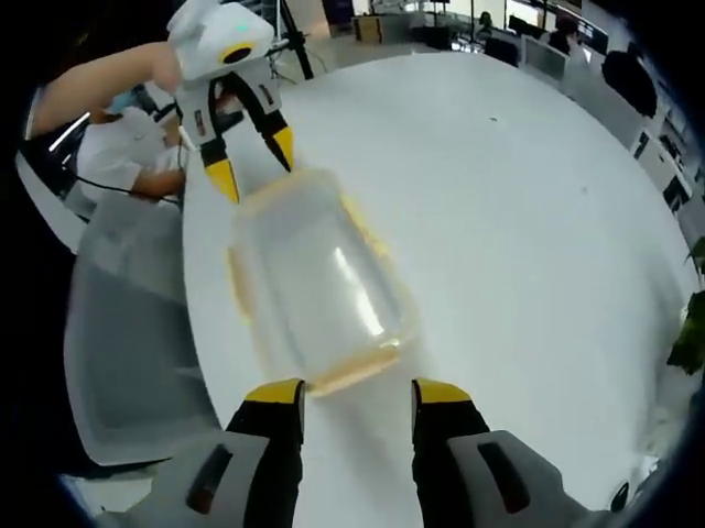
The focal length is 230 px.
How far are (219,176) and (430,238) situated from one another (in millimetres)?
221

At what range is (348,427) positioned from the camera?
180mm

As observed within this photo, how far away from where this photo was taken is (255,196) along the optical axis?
31.4 centimetres

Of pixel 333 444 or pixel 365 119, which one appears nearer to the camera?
pixel 333 444

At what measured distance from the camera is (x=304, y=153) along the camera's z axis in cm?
33.6

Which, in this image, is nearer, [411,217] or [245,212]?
[411,217]

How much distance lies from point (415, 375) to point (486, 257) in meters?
0.14

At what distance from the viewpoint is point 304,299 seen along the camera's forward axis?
23.6cm

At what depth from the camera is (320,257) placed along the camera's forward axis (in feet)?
0.83

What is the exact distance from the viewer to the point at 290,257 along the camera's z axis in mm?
259

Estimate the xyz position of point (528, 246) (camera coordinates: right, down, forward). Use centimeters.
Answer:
(19.9, -2.8, 21.6)

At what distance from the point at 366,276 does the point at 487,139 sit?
1.025 feet

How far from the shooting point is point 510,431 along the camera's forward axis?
0.15 meters

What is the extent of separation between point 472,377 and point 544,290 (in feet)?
0.41

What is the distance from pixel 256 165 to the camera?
0.35 m

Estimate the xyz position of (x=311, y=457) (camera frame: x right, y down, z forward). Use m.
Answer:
(-0.044, 0.181, 0.170)

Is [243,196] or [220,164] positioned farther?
[243,196]
